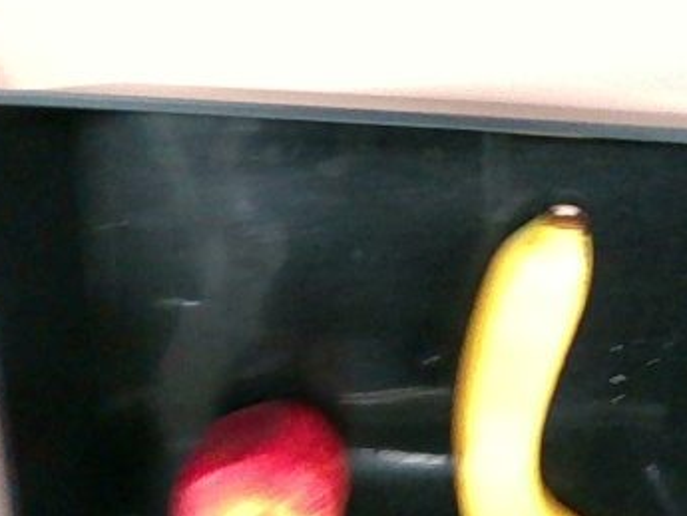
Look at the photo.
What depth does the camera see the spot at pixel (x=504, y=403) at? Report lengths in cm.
32.0 cm

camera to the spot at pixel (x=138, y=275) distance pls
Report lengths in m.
0.339 m

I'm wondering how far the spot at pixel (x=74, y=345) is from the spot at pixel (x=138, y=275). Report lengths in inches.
1.6 in

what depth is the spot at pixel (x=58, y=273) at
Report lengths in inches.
12.0 in

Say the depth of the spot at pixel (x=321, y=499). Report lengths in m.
0.311 m

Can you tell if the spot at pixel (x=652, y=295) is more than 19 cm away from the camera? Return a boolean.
true

